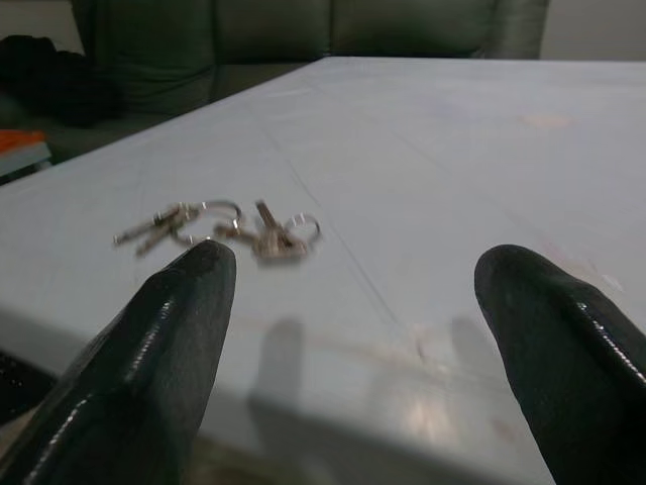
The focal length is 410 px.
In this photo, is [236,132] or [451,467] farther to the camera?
[236,132]

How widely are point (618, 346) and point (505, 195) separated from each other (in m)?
0.217

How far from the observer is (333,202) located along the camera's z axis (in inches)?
10.35

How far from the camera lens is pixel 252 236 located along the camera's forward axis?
9.02 inches

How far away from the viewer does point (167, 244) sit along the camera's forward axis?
0.750ft

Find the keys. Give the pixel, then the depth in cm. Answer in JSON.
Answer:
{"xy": [221, 230], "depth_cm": 23.6}

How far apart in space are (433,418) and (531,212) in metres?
0.156

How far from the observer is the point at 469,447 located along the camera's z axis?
0.121m

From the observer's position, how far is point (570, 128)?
1.233ft

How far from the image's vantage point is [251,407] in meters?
0.142

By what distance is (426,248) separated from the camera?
212 mm

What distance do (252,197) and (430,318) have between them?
0.152 metres

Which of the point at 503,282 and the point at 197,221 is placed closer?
the point at 503,282

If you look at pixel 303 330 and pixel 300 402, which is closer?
pixel 300 402

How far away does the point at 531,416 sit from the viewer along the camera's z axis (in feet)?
0.256

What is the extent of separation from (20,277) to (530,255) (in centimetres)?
22.9

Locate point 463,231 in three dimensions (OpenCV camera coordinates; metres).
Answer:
(0.078, -0.003, 0.224)

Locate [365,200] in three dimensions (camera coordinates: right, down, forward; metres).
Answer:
(0.029, -0.024, 0.265)
